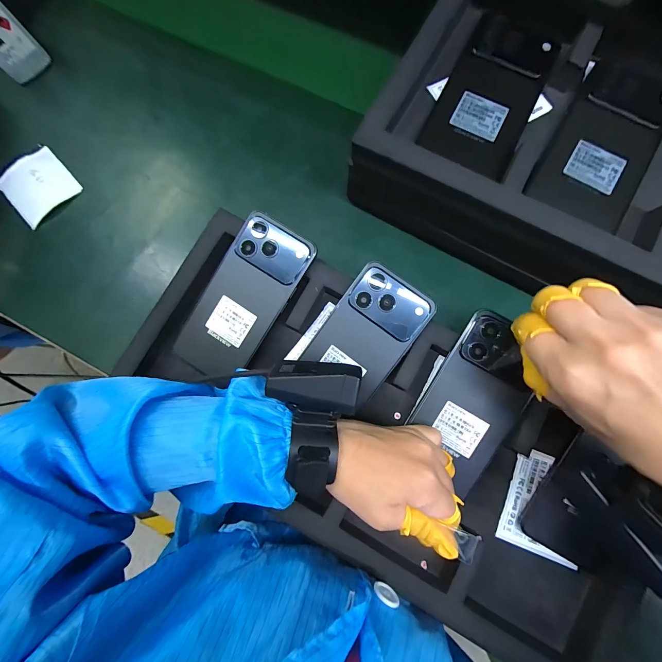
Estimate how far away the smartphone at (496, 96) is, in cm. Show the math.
Edge pixels: (521, 23), (457, 164)
True size parallel to the image plane ≈ 13.2 cm
Size in pixels = √((521 − 457)² + (164 − 23)²) = 155 px
Focal length ≈ 300 px
Depth = focal length × true size / size in pixels = 300 × 13.2 / 155 = 25.5 cm
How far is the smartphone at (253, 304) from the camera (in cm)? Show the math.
Edge pixels: (287, 228), (198, 373)
True size parallel to the image plane ≈ 16.4 cm
Size in pixels = √((287 − 198)² + (373 − 228)²) = 170 px
Depth = focal length × true size / size in pixels = 300 × 16.4 / 170 = 28.9 cm
